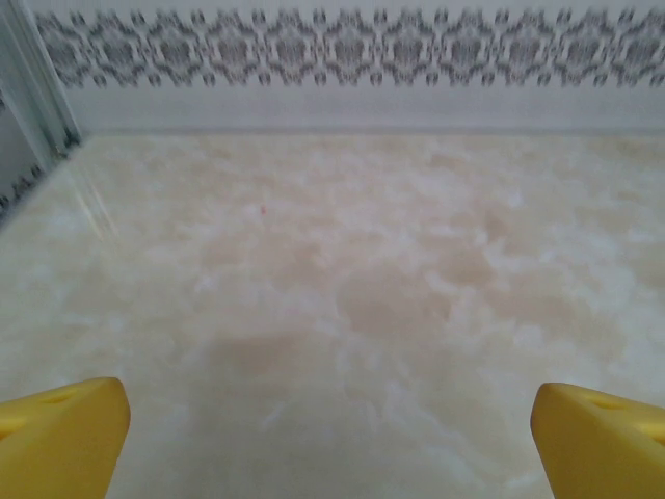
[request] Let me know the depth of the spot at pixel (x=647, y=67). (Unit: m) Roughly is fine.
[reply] 0.42 m
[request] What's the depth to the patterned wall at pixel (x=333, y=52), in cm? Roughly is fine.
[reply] 42 cm
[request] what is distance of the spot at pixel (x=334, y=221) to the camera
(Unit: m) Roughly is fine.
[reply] 0.32 m
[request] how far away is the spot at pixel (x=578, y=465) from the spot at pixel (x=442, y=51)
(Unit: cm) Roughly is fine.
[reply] 43 cm
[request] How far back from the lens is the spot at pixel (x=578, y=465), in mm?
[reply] 79 mm
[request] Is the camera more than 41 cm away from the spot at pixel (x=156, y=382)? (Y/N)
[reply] N
